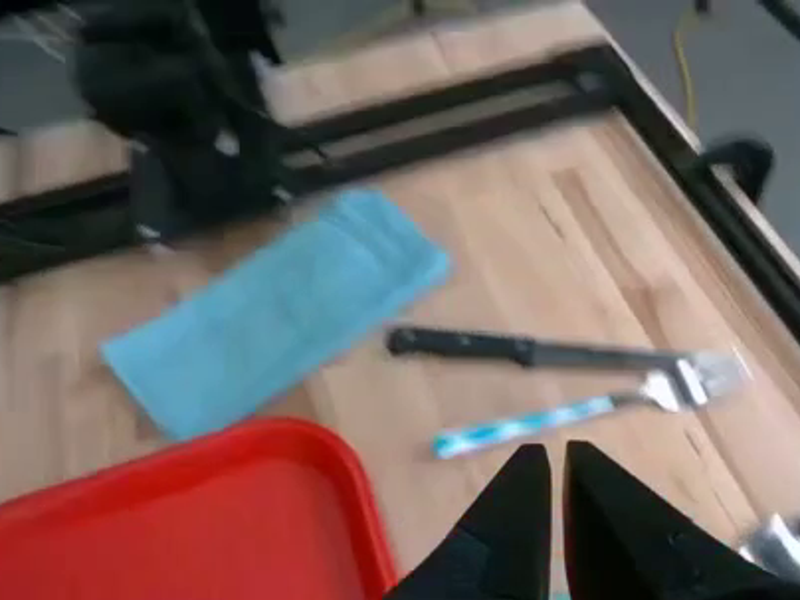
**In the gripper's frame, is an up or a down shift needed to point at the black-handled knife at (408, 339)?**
Down.

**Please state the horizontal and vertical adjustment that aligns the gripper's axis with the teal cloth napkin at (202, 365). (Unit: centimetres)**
Left: 21.1 cm / down: 10.7 cm.

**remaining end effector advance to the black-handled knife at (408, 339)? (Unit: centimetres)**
33.0 cm.

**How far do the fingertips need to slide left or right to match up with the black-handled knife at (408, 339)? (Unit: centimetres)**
Left: 6.8 cm.

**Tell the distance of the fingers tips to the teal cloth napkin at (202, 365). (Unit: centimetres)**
39.9 cm.

